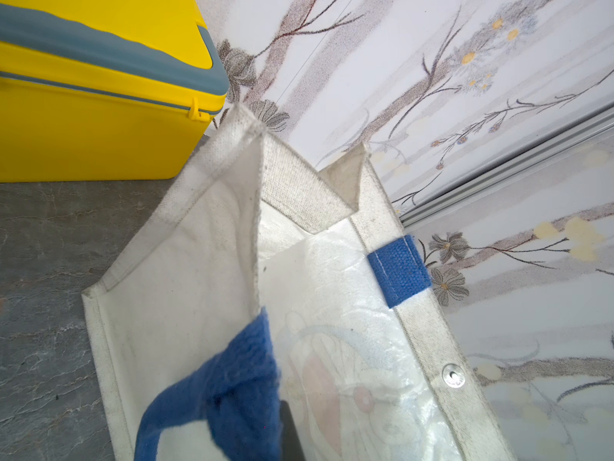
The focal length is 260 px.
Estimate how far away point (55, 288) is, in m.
0.217
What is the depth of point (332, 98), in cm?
47.7
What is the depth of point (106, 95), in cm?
18.5
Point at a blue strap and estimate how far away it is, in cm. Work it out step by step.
Position in the image: (396, 263)
Edges: (377, 281), (422, 261)
Apparent size = √((422 - 377)² + (281 - 261)²) = 49 px
Actual size ≈ 3.6 cm
Depth = focal length · actual size / apparent size = 260 · 3.6 / 49 = 19.1 cm
